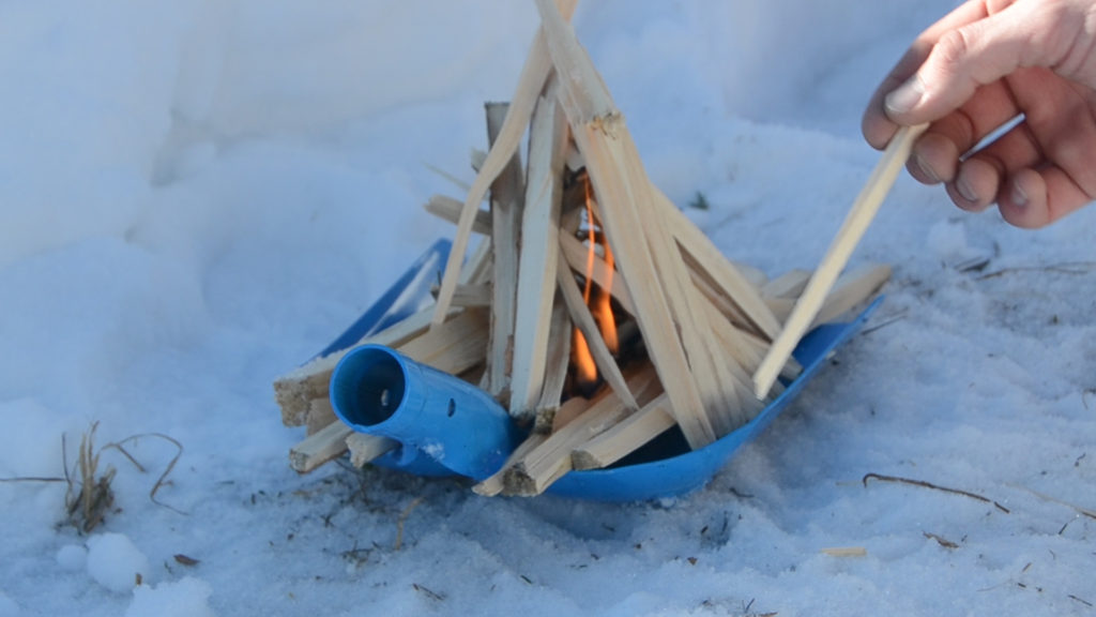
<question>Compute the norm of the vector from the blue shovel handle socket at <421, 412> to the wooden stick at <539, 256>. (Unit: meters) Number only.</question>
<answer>0.112</answer>
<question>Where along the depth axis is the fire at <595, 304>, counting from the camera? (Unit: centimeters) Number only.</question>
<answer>78.8</answer>
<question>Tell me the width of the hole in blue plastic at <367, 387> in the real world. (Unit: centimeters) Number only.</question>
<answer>3.6</answer>
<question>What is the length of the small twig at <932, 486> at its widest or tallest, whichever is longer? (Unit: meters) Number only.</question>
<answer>0.073</answer>
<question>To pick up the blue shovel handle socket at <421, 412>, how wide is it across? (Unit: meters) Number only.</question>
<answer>0.047</answer>
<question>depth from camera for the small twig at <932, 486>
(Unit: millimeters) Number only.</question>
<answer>733</answer>
